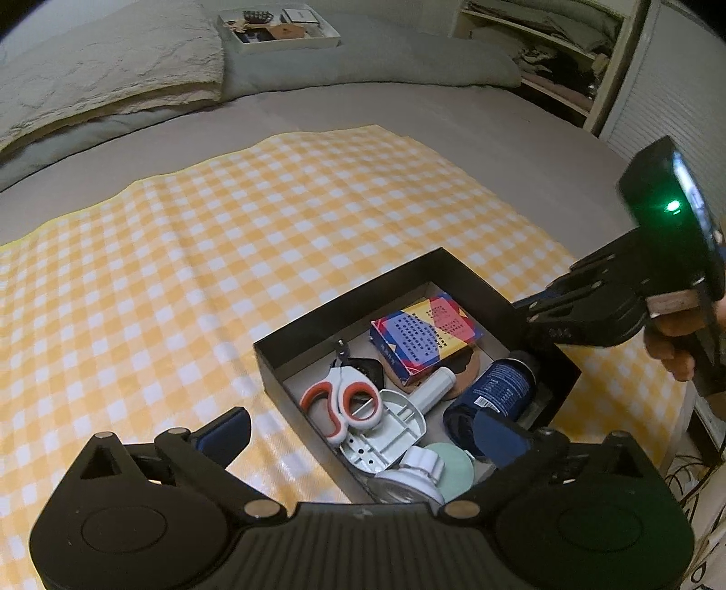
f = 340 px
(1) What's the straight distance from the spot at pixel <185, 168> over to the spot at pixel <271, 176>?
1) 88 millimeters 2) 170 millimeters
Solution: 2
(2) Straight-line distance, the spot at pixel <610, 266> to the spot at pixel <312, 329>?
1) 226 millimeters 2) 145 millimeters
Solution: 1
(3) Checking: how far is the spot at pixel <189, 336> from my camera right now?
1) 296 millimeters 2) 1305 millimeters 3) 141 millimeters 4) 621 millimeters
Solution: 1
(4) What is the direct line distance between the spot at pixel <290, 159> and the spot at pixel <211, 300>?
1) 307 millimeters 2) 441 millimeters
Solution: 1
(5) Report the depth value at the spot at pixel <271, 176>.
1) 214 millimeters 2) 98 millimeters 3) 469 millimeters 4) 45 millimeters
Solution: 3
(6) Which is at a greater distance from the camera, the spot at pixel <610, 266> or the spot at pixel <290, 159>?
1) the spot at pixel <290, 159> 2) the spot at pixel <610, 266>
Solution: 1
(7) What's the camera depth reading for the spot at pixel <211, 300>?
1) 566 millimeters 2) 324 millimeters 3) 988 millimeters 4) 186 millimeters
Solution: 2
